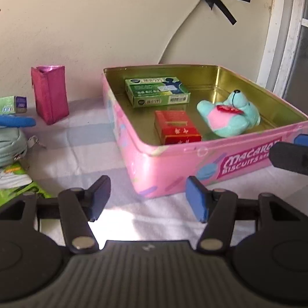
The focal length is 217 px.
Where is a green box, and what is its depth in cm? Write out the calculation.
Pixel: (156, 91)
Edge pixels: (127, 93), (187, 90)
Apparent size = √((187 − 127)² + (93 − 90)²) = 60 px
True size ≈ 12.7 cm
Distance from the camera = focal length × true size ÷ apparent size = 217 × 12.7 ÷ 60 = 45.9 cm
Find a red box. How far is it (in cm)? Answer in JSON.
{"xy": [176, 127], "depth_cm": 32.1}
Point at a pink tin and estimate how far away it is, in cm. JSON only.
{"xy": [211, 164], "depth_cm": 23.3}
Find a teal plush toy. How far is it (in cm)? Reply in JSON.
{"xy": [228, 117], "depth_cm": 31.3}
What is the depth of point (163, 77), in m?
0.488
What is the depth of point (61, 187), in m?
0.237
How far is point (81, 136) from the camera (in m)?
0.332
